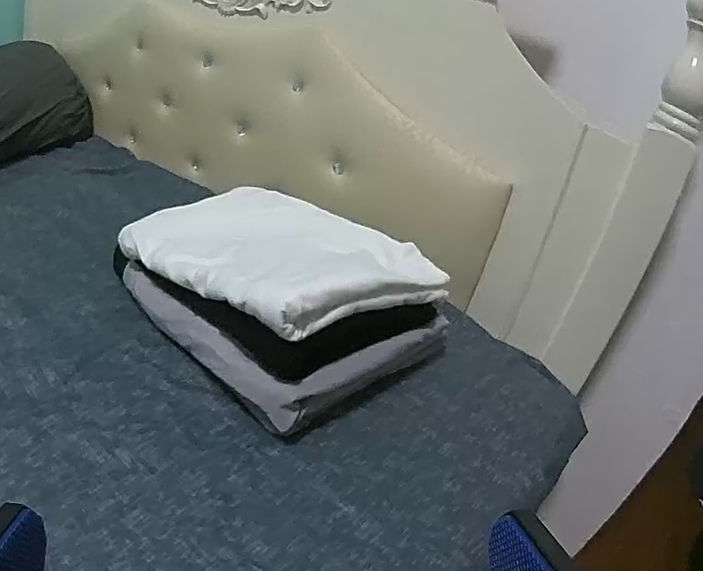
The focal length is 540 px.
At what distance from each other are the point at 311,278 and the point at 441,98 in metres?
0.337

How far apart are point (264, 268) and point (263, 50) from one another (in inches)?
17.15

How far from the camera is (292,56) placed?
0.767 meters

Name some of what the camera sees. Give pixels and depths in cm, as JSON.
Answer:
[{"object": "bed", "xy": [87, 497], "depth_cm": 43.0}]

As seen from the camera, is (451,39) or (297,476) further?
(451,39)

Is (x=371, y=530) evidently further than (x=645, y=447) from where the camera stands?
No

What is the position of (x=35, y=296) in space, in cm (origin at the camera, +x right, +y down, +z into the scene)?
(-42.4, 0.7, 64.7)

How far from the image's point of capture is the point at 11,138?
2.923 ft

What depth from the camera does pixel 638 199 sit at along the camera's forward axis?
0.580 metres

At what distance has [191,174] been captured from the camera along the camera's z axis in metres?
0.939

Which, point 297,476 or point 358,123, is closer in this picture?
point 297,476

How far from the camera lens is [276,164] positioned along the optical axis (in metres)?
0.836

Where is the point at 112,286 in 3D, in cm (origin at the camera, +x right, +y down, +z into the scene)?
(-32.8, -0.3, 69.9)

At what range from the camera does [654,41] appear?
0.556m

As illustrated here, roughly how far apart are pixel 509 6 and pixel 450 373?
1.624 feet

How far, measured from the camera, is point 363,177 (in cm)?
76.8

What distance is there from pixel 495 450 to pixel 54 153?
980 mm

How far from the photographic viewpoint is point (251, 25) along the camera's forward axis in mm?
787
